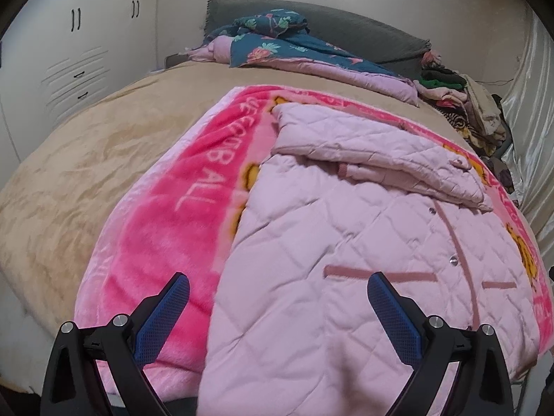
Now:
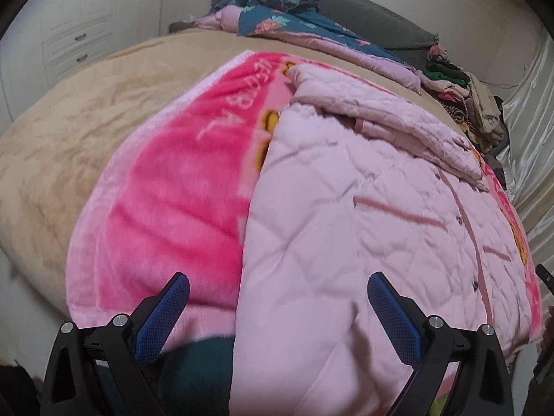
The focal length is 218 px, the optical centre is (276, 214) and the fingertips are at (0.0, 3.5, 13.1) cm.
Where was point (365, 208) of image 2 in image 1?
[336, 278]
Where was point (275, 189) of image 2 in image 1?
[239, 273]
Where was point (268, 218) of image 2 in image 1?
[228, 307]
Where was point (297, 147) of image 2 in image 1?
[268, 218]
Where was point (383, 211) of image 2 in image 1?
[357, 277]
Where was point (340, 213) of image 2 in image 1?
[305, 292]
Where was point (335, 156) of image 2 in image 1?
[310, 218]
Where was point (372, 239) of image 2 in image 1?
[340, 313]
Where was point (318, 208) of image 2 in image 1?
[281, 290]
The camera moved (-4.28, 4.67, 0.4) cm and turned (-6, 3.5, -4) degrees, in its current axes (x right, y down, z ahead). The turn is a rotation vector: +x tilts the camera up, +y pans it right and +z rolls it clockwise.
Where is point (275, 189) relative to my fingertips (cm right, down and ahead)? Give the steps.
In image 1: (239, 273)
Lens distortion: small
Without the rotation = (239, 273) rotated by (6, -3.5, 4) degrees = (223, 247)
Shift in y = 247 - 189 = 58 px
Pixels from centre = 247 - 214 = 33 px
Depth = (focal length * move down - pixels from centre * move ahead) / shift = (218 * 4.67 - 33 * 0.4) / 58 = (1018.06 - 13.2) / 58 = 1004.86 / 58 = 17.3 cm
Right of the camera = (x - centre x) * depth / focal length = (275 - 276) * 17.3 / 218 = -0.1 cm
Down from the camera = (y - centre y) * depth / focal length = (189 - 214) * 17.3 / 218 = -2.0 cm
Offset = (right, down, depth) - fingertips = (-0.1, -2.0, 17.3) - (0.0, 3.5, 13.1) = (-0.1, -5.5, 4.2) cm
Is that point where the fingertips would close? no
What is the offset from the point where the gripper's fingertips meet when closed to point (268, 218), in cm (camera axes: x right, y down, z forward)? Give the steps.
In image 1: (228, 307)
Lens distortion: too large to triangulate
Estimated depth: about 14.9 cm
Right of the camera = (x - centre x) * depth / focal length = (268 - 276) * 14.9 / 218 = -0.5 cm
Down from the camera = (y - centre y) * depth / focal length = (218 - 214) * 14.9 / 218 = 0.3 cm
Offset = (right, down, depth) - fingertips = (-0.5, 0.3, 14.9) - (0.0, 3.5, 13.1) = (-0.5, -3.2, 1.8) cm
Is that point where the fingertips would close? no
